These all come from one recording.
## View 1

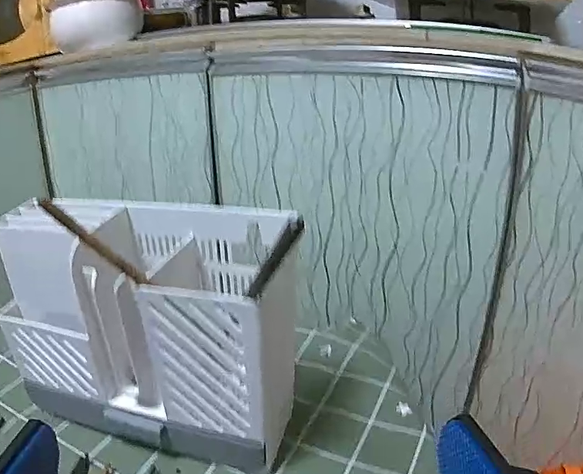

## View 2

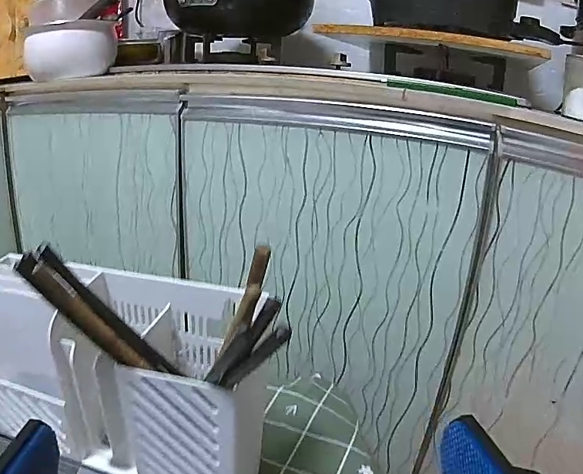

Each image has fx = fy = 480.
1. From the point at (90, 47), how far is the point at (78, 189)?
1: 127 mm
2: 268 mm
2
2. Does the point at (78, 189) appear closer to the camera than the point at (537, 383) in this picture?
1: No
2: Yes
1
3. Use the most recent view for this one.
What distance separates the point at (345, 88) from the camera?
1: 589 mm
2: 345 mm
1
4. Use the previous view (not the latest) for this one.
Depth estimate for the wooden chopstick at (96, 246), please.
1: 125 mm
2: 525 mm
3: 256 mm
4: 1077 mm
3
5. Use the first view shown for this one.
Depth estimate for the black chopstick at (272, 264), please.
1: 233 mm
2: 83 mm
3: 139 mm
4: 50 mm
1
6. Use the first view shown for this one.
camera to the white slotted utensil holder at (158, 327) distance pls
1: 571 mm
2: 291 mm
2
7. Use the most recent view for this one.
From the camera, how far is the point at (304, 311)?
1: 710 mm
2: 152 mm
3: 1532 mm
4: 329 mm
1
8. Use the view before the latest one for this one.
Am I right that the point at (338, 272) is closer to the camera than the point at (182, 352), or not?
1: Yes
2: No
2
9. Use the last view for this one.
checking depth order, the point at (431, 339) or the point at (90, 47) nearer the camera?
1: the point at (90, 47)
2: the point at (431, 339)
2
